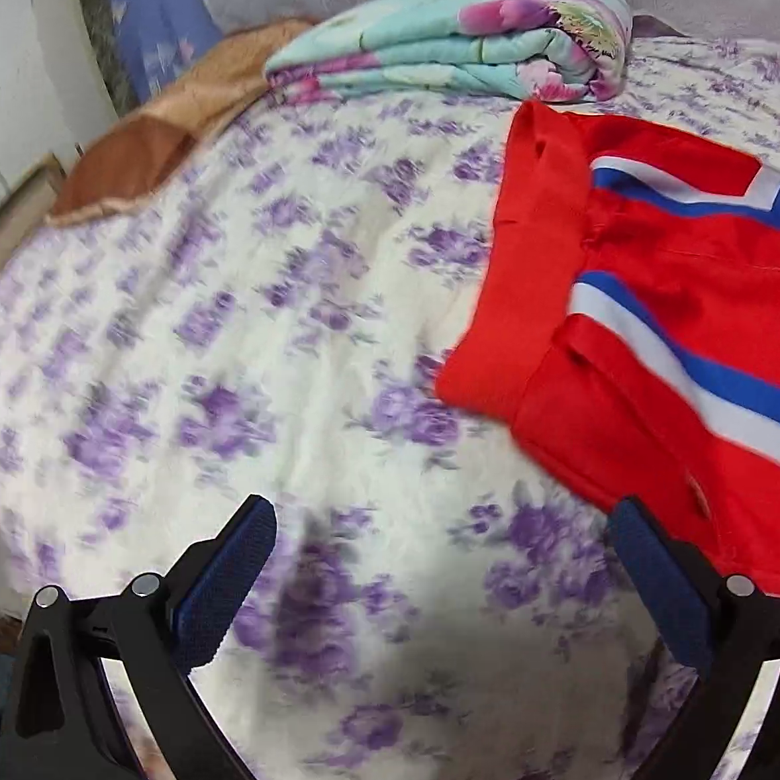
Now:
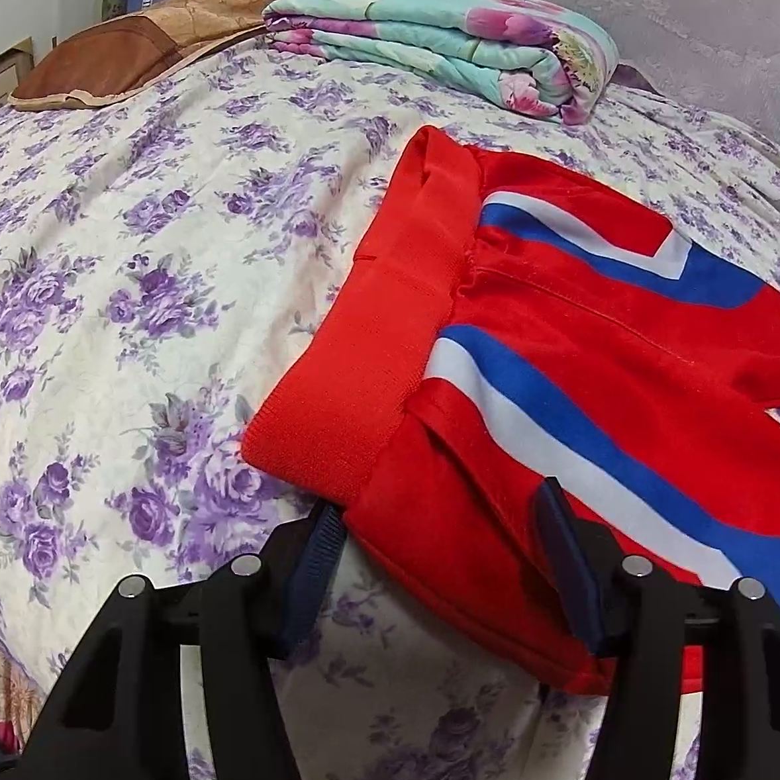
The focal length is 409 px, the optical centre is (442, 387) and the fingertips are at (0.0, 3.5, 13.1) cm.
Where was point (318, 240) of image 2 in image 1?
[351, 328]
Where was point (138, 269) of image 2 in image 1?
[196, 391]
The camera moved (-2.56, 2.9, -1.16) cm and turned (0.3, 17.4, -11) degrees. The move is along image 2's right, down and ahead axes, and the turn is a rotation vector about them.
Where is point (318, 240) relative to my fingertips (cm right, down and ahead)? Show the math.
In image 1: (351, 328)
Lens distortion: too large to triangulate
Depth ≈ 17.6 cm
Right of the camera ≈ -5.8 cm
Down from the camera ≈ -6.9 cm
From the fingertips = (right, down, depth) − fingertips = (-5.8, -6.9, 17.6) − (0.0, 3.5, 13.1) = (-5.8, -10.4, 4.5) cm
Is that point where the fingertips would close? no
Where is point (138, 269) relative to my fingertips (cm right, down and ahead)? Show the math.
In image 1: (196, 391)
Lens distortion: too large to triangulate
Depth ≈ 14.8 cm
Right of the camera ≈ -14.4 cm
Down from the camera ≈ -5.6 cm
From the fingertips = (right, down, depth) − fingertips = (-14.4, -5.6, 14.8) − (0.0, 3.5, 13.1) = (-14.4, -9.1, 1.7) cm
Is that point where the fingertips would close? no
